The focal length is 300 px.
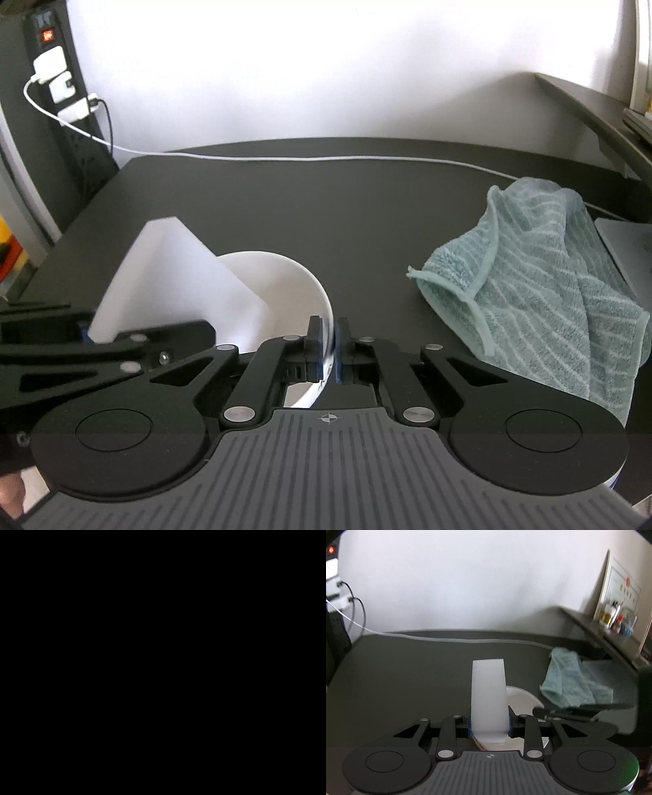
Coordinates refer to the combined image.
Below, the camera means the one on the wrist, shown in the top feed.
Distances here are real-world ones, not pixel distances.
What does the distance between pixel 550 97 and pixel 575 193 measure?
172 mm

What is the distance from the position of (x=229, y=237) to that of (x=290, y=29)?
290 millimetres

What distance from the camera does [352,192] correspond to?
321 millimetres

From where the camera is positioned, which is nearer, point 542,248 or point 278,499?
point 278,499

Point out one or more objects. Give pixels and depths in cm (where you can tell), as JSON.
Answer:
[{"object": "dark counter", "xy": [366, 212], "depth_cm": 29.6}, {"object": "sponge", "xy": [163, 277], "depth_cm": 12.2}, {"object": "white bowl", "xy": [285, 281], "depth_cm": 17.1}, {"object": "white cable", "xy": [326, 159]}, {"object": "power strip", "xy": [53, 82]}, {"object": "crumpled teal towel", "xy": [542, 285], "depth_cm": 19.9}]

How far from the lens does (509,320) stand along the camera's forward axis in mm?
190

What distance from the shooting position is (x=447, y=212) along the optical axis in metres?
0.285

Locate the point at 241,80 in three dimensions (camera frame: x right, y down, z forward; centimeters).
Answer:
(-13.3, -27.3, 37.0)

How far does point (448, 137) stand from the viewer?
1.270 ft

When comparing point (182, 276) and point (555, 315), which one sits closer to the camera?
point (182, 276)

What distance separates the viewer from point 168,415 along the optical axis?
52 mm

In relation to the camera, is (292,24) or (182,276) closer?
(182,276)

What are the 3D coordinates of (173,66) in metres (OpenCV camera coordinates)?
(-0.251, -0.318, 0.351)

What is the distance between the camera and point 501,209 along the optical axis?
25.3cm

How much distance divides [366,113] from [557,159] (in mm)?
312

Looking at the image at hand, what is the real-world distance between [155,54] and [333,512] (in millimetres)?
561

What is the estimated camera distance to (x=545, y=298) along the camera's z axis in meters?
0.191

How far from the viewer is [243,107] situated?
400 mm
